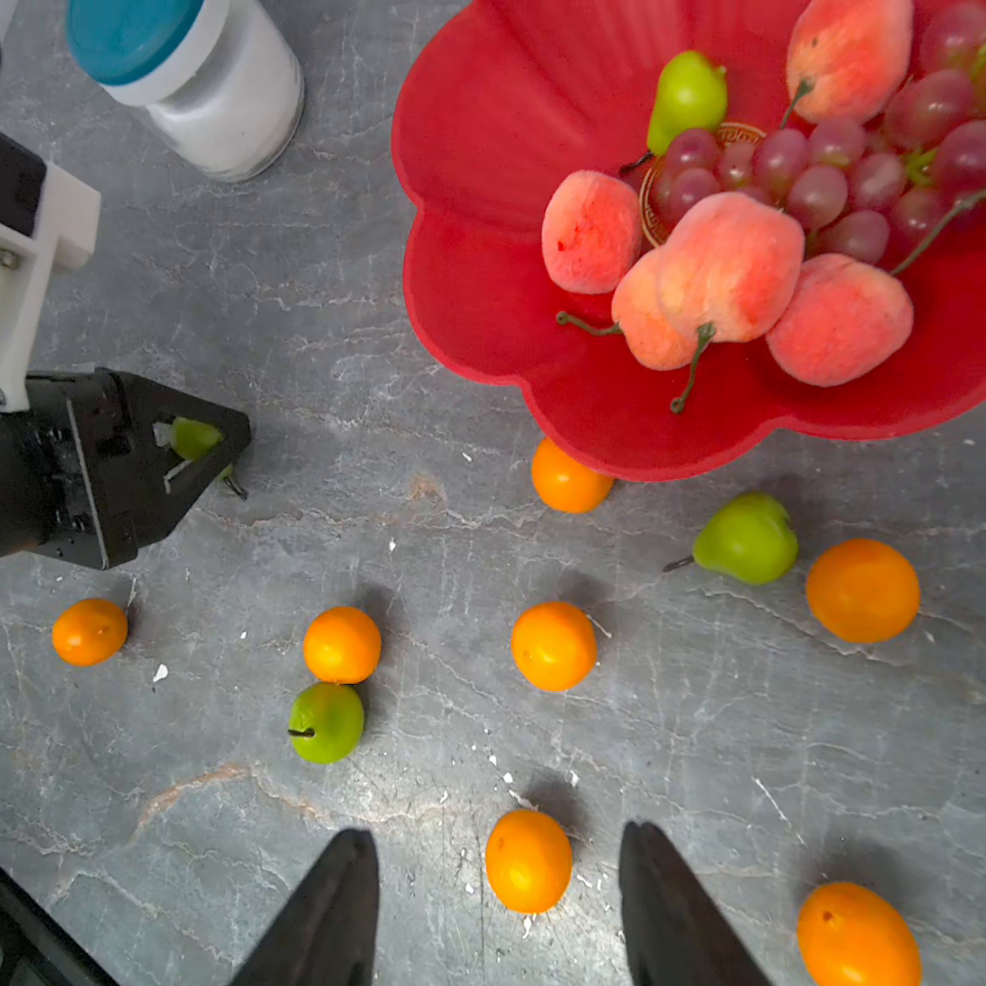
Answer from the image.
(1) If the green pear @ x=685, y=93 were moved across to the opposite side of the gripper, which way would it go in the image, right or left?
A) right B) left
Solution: B
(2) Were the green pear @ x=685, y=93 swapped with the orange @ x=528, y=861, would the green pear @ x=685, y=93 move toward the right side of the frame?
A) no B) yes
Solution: A
